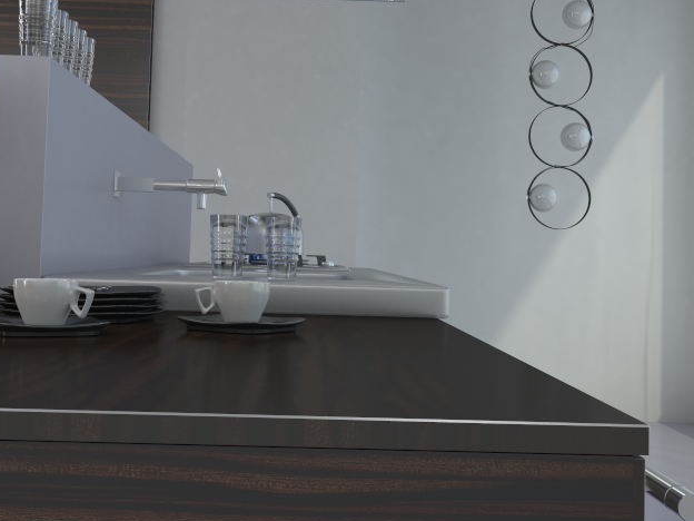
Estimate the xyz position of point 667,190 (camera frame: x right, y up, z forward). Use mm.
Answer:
(1976, 431, 6099)

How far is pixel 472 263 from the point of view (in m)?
6.05

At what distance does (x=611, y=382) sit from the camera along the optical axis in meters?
6.09

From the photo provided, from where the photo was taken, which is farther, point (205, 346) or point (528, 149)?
point (528, 149)

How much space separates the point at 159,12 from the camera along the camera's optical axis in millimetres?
5111

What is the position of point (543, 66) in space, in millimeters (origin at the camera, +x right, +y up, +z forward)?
(1069, 1057, 5335)

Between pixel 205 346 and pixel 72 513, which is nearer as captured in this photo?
pixel 72 513

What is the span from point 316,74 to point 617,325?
2.46 metres

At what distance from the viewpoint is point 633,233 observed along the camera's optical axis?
6093mm

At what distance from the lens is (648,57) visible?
6.09 meters

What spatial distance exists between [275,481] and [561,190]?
5.60 m

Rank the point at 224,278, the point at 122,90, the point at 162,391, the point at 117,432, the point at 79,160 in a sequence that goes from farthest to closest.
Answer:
1. the point at 122,90
2. the point at 79,160
3. the point at 224,278
4. the point at 162,391
5. the point at 117,432

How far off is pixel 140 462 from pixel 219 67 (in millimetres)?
4637

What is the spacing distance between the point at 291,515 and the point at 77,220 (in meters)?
1.44

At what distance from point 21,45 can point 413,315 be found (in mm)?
875

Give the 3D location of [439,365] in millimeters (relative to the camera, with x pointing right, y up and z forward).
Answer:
(93, -105, 998)

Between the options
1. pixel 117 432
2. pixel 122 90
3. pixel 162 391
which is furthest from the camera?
pixel 122 90

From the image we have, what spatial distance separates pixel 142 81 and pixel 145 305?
3826mm

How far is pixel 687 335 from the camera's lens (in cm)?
611

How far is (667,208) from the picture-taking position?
6102mm

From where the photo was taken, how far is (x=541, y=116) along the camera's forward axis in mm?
6065

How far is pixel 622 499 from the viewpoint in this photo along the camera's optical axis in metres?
0.68

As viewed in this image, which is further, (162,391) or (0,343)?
(0,343)
